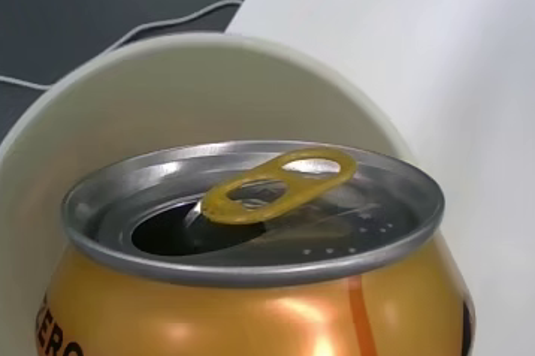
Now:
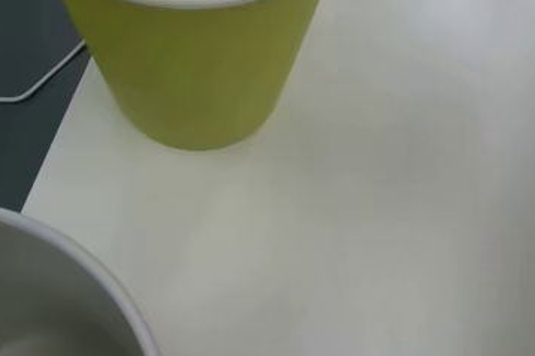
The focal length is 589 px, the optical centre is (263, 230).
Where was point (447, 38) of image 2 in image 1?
[497, 279]
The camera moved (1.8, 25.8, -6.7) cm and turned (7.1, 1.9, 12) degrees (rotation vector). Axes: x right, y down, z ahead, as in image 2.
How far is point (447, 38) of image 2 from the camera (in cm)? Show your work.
Same point in image 1: (497, 279)
Lens distortion: small
Corrected for the turn = (497, 279) rotated by (-7.1, -1.9, -12) degrees = (490, 304)
Disparity in y = 304 - 38 = 266 px
Pixels from centre = 304 - 230 = 74 px
Depth = (focal length * move down - pixels from centre * move ahead) / disparity = (589 * 25.8 - 74 * (-6.7)) / 266 = (15196.2 - (-495.8)) / 266 = 15692 / 266 = 59.0 cm
